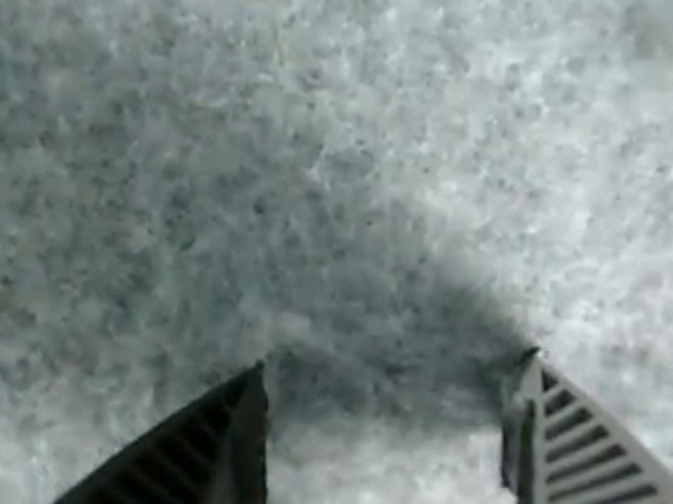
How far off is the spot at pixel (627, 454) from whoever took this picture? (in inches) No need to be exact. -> The depth is 4 in.
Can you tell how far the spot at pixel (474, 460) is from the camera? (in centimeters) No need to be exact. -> About 12 cm.
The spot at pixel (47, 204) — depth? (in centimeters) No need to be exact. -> 12 cm.
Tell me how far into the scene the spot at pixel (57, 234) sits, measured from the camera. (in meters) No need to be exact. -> The camera is 0.12 m from the spot at pixel (57, 234).
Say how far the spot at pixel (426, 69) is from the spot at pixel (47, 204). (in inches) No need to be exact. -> Looks like 2 in.
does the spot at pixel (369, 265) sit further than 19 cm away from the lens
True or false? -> false
